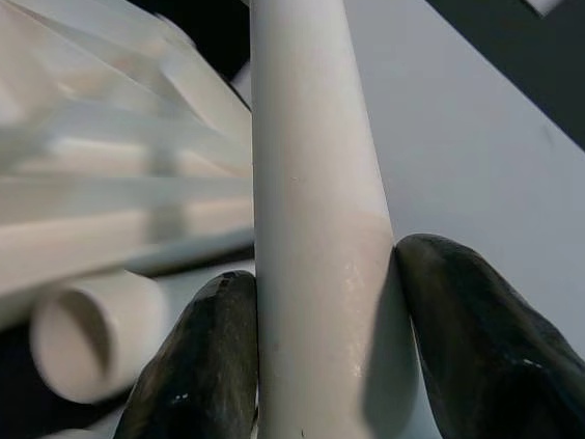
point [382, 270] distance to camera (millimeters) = 87
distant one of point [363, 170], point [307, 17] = point [307, 17]
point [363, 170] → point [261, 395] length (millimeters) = 55
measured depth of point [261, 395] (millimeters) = 83
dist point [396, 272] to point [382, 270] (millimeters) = 5
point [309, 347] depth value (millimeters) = 78
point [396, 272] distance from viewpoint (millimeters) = 90
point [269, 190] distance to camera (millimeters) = 99
